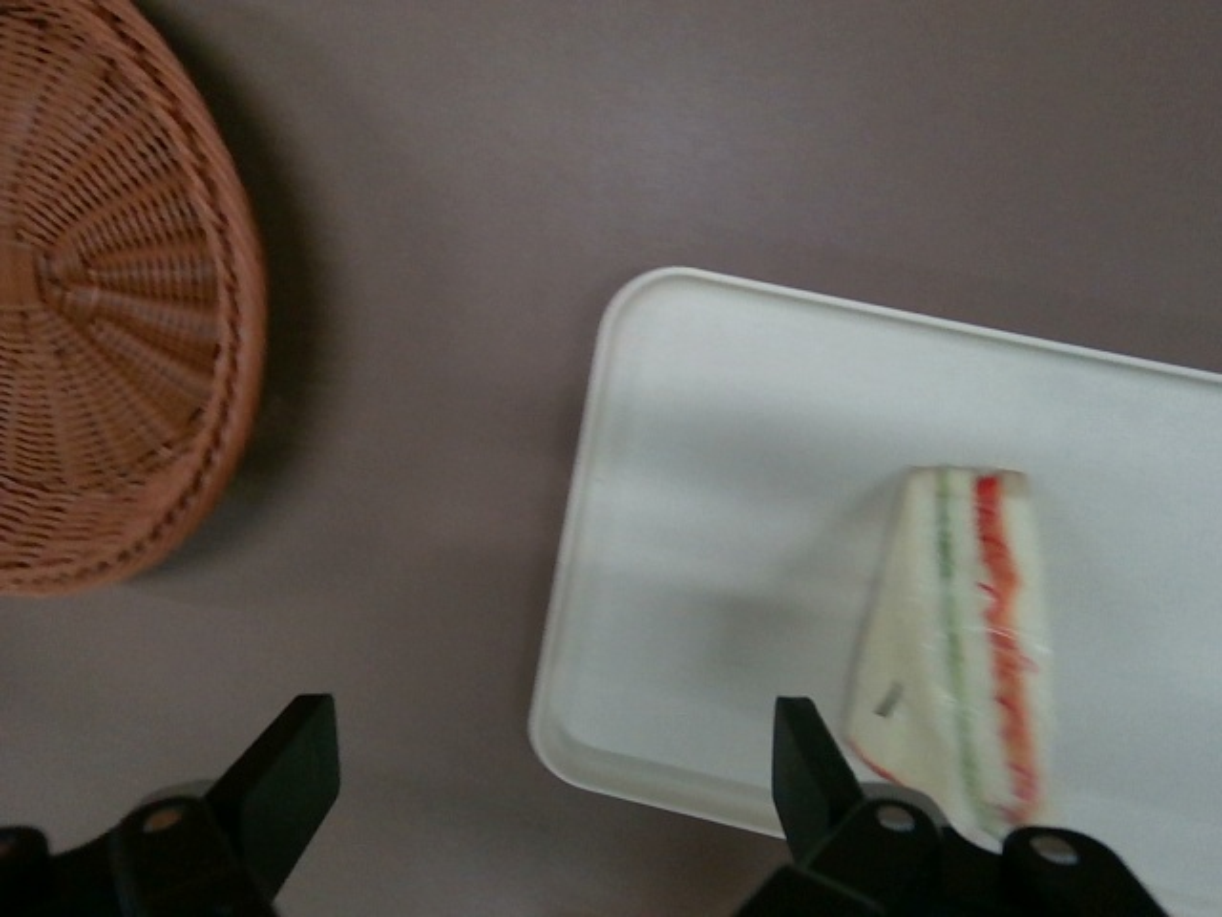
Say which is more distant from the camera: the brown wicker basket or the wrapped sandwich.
The brown wicker basket is the more distant one.
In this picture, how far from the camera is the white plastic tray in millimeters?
The white plastic tray sits about 338 millimetres away.
